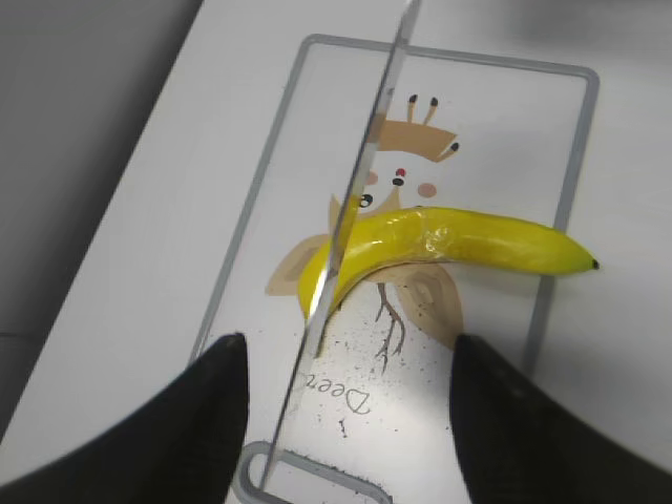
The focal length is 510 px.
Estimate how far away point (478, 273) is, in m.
0.337
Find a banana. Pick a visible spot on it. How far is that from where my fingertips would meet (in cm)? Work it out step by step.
Where the fingertips would meet: pixel (348, 375), depth ≈ 12.0 cm
Banana: pixel (412, 235), depth ≈ 31.9 cm
Forward = object depth - fingertip depth = 31.9 - 12.0 = 19.9 cm
Right of the fingertips ≈ 4.3 cm
Down from the fingertips ≈ -3.3 cm
Distance = √(forward² + right² + down²) = √(19.9² + 4.3² + (-3.3)²) = 20.6 cm
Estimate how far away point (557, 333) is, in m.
0.322
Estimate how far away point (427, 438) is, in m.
0.321
